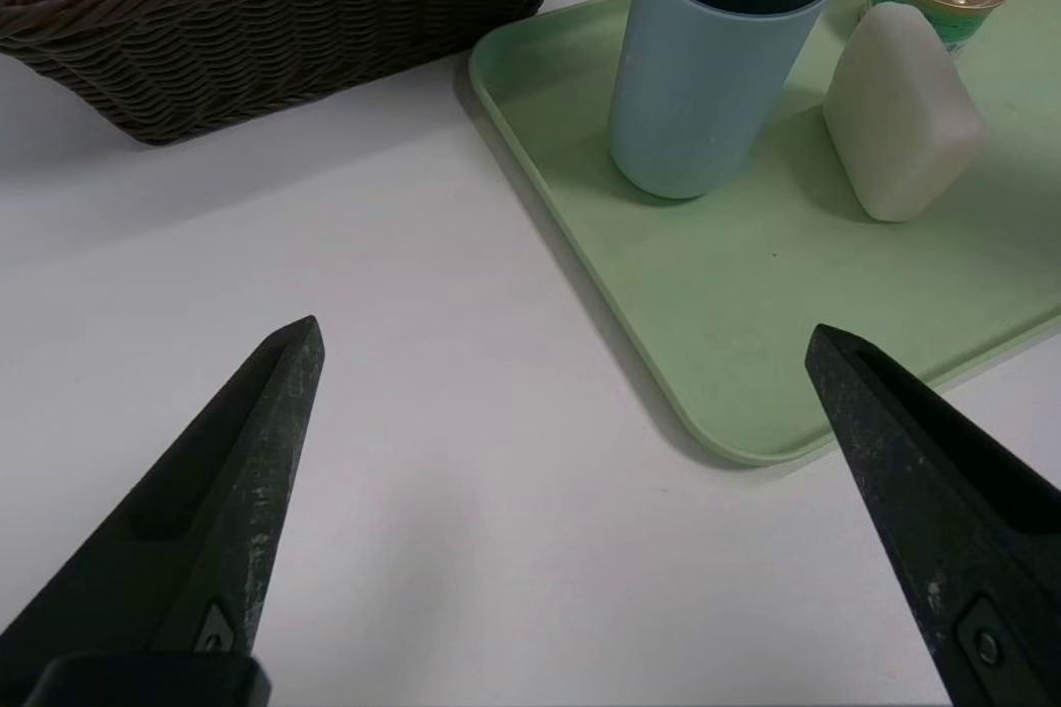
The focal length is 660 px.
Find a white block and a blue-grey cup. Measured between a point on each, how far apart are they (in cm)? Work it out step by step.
White block: pixel (902, 115), depth ≈ 27.9 cm
Blue-grey cup: pixel (712, 42), depth ≈ 23.0 cm
Offset across the image ≈ 9.7 cm
Depth offset = 27.9 - 23.0 = 4.9 cm
Distance = √(offset across the image² + depth offset²) = √(9.7² + 4.9²) = 10.9 cm
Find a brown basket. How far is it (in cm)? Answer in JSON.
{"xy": [185, 62], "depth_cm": 27.5}
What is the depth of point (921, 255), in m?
0.307
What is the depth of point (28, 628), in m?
0.062
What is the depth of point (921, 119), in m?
0.269
